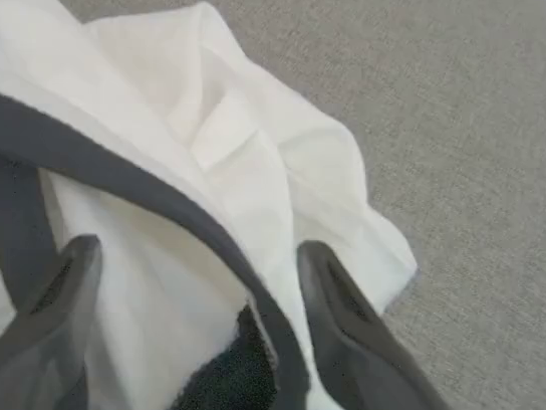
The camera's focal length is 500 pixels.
Input: Distance of the point at column 357, row 147 from the lens (cm)?
Output: 21.1
Input: Estimate how far from the lens the point at column 347, row 232 is. Give it in cm.
Output: 18.3
Input: Please tell me the depth of the point at column 462, row 197 as seen from the camera. Give it in cm.
Output: 21.6
Input: Identify the one closer to the camera: the point at column 454, row 17 or the point at column 535, row 266.
Output: point at column 535, row 266
Input: Under 40 cm from the camera, the point at column 429, row 170? (yes/no)
Output: Yes
Input: How far apart, point to point, are the point at column 454, row 17 and the point at column 543, row 251 (cm)?
Output: 12.4
Input: Guess how far the point at column 543, row 251 is from the lens. Give it in cm.
Output: 21.7
